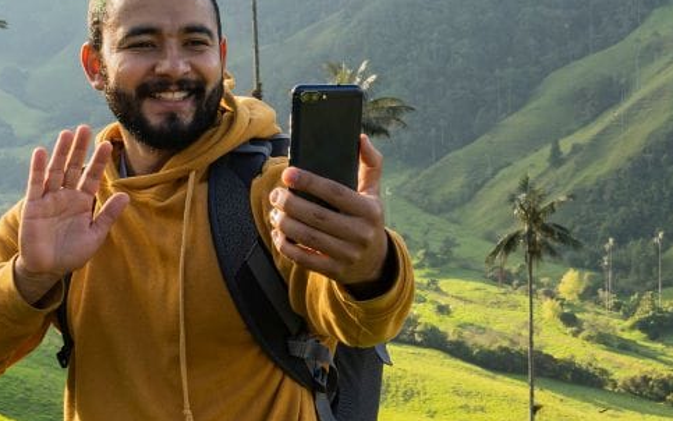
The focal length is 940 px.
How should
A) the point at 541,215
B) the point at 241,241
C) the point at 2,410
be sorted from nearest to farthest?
the point at 241,241
the point at 541,215
the point at 2,410

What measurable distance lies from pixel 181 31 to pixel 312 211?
1089 millimetres

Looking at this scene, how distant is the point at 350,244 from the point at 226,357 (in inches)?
33.6

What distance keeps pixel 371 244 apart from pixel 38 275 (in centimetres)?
112

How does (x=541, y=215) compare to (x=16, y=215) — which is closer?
(x=16, y=215)

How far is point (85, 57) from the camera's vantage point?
13.1 feet

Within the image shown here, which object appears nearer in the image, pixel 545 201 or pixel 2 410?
pixel 545 201

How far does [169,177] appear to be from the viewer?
3573 mm

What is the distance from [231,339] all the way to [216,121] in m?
0.83

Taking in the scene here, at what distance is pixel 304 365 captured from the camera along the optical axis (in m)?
3.50

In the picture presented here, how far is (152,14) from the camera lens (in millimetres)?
3559

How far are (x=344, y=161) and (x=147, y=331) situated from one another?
1086 millimetres

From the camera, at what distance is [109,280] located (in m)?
3.57

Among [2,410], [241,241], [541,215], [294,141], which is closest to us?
[294,141]

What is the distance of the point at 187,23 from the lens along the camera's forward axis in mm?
3547

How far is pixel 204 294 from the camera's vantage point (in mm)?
3426

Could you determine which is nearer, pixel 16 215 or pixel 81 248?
pixel 81 248

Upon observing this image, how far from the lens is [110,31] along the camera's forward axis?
3681 mm

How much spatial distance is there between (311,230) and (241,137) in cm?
81

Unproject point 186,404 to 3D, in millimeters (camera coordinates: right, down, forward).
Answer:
(-520, 678, 3434)

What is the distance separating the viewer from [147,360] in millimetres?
3561

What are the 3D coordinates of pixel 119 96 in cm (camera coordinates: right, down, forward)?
(-82, -44, 365)

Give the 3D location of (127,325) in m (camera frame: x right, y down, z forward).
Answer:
(-0.75, 0.41, 3.55)
